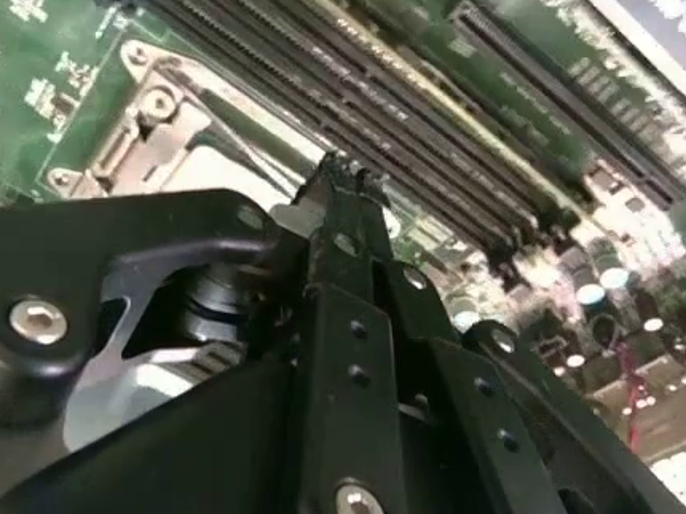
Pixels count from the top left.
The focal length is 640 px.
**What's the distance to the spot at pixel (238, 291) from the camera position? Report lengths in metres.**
Roughly 0.108 meters.

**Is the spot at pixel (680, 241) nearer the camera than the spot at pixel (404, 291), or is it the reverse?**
The spot at pixel (404, 291).

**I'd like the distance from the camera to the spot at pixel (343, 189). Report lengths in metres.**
Roughly 0.146 meters.

